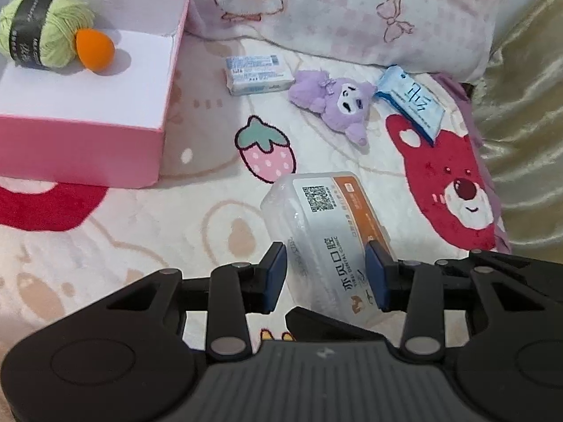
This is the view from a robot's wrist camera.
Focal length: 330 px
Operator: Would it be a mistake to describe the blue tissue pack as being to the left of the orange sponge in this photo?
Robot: yes
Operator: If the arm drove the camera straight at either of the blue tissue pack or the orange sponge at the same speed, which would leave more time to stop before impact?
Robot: the blue tissue pack
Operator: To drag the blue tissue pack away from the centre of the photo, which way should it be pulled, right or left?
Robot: right
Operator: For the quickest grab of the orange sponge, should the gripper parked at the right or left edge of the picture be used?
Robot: left
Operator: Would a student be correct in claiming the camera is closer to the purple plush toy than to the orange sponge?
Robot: no
